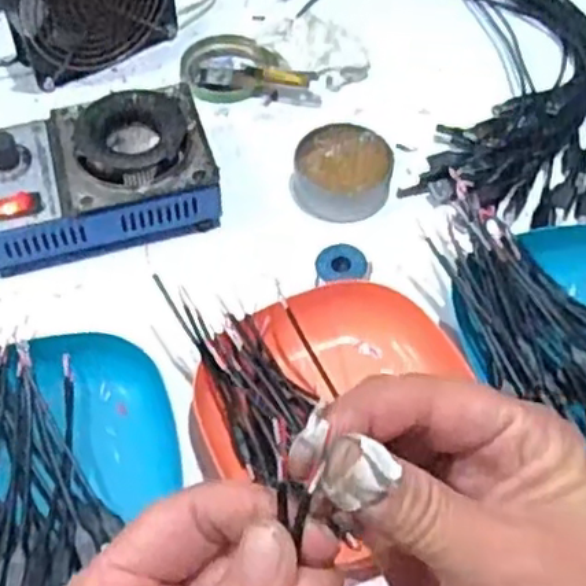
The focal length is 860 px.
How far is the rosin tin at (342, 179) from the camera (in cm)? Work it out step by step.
Edges: (292, 173), (392, 173)
Physical size ≈ 6.5 cm
Apparent size = 392 − 292 = 100 px
Distance = focal length × physical size ÷ apparent size = 860 × 6.5 ÷ 100 = 55.9 cm
